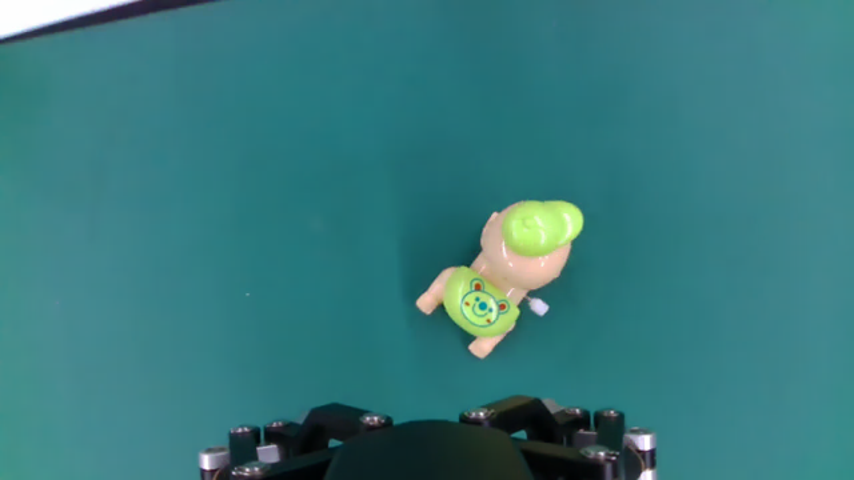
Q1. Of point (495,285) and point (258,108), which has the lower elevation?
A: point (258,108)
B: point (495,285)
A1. A

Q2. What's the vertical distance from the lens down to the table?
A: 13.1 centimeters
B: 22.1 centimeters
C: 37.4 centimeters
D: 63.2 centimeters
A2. C

